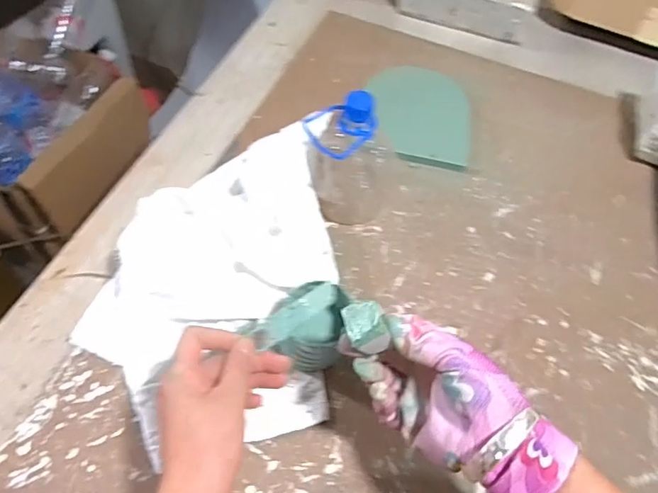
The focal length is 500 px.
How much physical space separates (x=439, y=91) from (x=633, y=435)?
467 millimetres

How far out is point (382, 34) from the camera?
81.9cm

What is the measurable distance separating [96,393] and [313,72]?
1.677 feet

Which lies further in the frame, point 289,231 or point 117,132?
point 117,132

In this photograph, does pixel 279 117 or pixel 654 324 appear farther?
pixel 279 117

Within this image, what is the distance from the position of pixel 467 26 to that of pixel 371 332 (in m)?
0.64

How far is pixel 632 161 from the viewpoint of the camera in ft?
2.20

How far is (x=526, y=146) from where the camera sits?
661mm

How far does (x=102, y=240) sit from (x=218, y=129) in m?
0.20

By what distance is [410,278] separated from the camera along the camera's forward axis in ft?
1.76

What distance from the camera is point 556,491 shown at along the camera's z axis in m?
0.28

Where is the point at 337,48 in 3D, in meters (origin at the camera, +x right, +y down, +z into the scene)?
(0.013, -0.307, 0.777)

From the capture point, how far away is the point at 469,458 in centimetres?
30.7

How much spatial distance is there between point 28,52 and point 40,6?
12.3 centimetres

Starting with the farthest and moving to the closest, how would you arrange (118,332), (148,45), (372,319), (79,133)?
(148,45) > (79,133) > (118,332) > (372,319)

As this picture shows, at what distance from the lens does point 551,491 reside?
0.29 m

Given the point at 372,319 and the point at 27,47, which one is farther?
the point at 27,47

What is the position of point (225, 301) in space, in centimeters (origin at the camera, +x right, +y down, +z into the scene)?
(-10.0, 5.3, 48.0)

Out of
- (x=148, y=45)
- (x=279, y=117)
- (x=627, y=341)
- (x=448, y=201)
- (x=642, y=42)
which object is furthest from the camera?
(x=148, y=45)

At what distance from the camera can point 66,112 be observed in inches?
49.66

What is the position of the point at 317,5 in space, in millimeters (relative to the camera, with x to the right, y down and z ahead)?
(-19, -400, 831)

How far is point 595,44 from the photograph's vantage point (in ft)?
2.54

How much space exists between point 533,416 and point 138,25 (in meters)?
1.85
